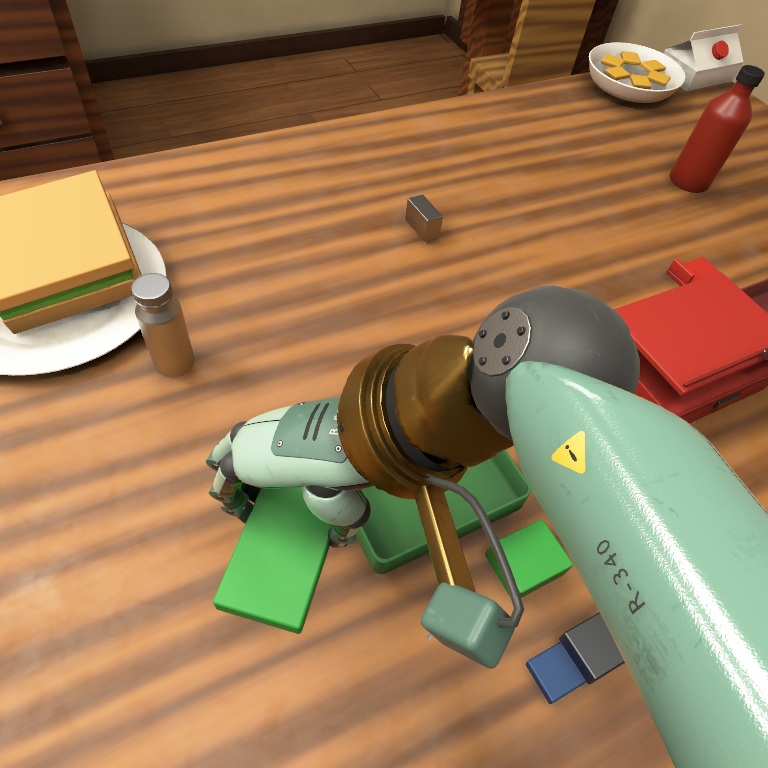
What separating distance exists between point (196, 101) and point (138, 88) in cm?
28.0

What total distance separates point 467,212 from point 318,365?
1.176 ft

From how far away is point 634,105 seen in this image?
110.4cm

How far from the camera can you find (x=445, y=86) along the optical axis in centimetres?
297.9

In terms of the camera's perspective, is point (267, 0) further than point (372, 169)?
Yes

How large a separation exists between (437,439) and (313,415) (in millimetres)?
74

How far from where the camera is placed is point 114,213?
72.0 cm

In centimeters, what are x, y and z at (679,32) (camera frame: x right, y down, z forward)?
(107.1, -127.4, 214.9)

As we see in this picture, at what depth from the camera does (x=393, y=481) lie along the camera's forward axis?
0.759 feet

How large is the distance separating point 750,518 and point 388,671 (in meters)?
0.428

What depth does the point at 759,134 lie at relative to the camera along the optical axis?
108.3 cm

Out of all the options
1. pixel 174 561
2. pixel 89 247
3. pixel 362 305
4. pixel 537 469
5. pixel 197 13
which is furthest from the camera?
pixel 197 13

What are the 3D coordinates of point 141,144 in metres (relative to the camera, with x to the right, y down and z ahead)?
(-1.008, -0.996, 2.465)

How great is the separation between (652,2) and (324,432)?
2.625 metres

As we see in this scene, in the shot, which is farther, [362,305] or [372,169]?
[372,169]

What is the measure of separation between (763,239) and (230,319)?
794mm

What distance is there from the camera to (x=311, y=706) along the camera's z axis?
18.77 inches

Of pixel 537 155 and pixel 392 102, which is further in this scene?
pixel 392 102

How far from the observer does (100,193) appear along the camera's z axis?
68.6cm

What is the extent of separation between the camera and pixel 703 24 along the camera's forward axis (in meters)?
2.063

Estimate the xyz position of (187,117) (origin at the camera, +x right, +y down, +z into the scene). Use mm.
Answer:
(-865, -1173, 2611)

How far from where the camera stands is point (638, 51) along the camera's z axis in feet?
3.788

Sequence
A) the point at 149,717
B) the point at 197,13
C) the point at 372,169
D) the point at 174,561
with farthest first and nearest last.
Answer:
the point at 197,13 → the point at 372,169 → the point at 174,561 → the point at 149,717
